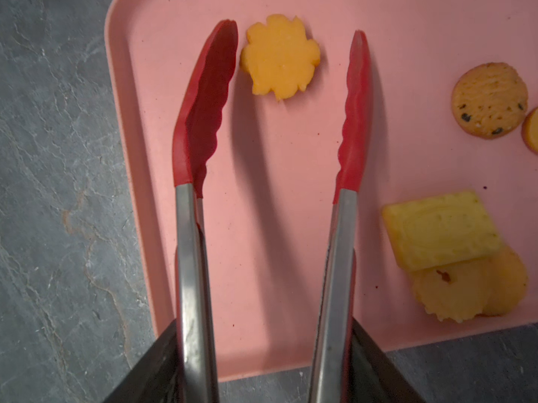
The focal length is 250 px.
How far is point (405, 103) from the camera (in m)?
0.153
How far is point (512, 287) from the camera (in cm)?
14.3
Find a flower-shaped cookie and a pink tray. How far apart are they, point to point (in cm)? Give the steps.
Flower-shaped cookie: pixel (279, 56), depth ≈ 14.1 cm
Pink tray: pixel (261, 217), depth ≈ 15.4 cm
Gap in the image plane ≈ 8.6 cm
Depth gap = 15.4 − 14.1 = 1.3 cm
Straight-line distance = √(gap in the image plane² + depth gap²) = √(8.6² + 1.3²) = 8.7 cm
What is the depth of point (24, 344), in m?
0.157
